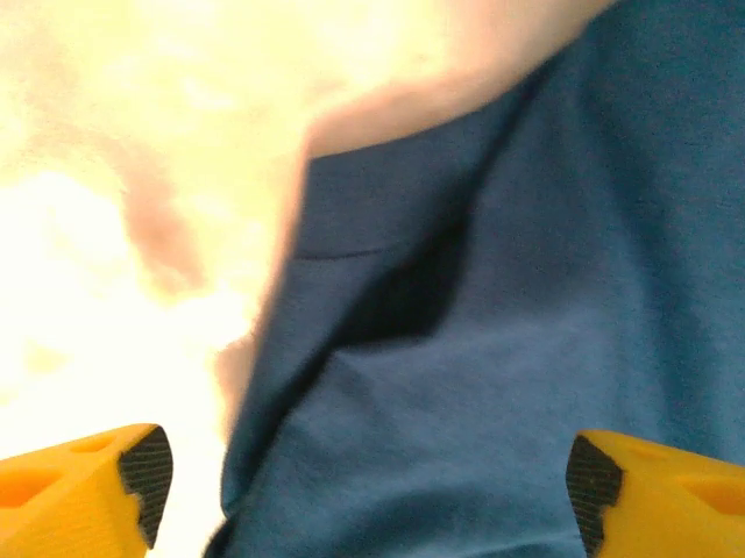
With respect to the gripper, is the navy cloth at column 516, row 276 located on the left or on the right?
Right.

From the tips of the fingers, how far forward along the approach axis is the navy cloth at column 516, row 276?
4.2 centimeters.

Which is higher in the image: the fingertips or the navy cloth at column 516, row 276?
The navy cloth at column 516, row 276.

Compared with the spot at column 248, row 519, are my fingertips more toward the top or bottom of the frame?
Top.

